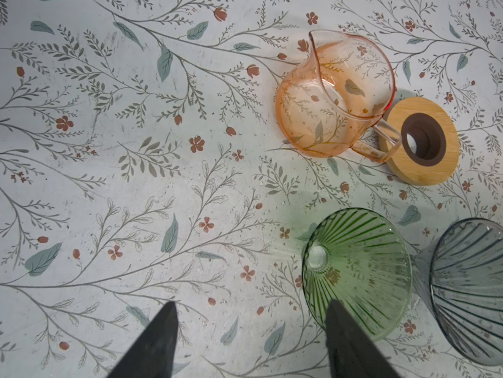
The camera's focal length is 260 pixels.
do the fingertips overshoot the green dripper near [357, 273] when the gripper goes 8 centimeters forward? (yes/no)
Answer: no
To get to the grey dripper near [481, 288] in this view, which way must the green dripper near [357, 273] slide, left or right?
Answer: right
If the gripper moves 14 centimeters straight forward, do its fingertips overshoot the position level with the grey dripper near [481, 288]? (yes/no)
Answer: yes
